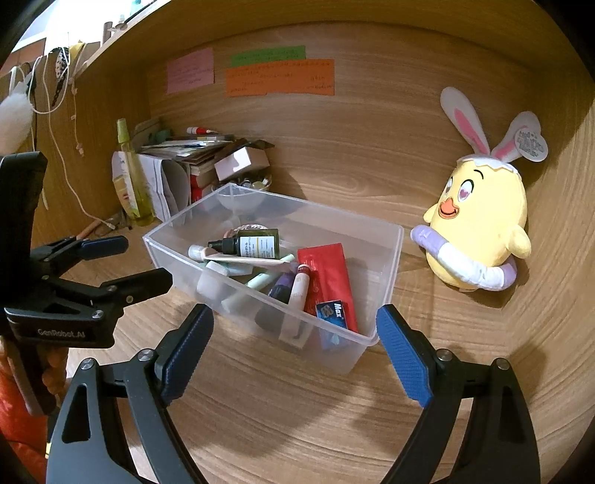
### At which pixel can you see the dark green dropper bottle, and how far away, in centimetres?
(x=253, y=242), 27.5 centimetres

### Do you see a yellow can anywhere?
No

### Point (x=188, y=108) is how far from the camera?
Roughly 40.0 centimetres

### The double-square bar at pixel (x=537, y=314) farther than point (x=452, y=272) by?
Not visible

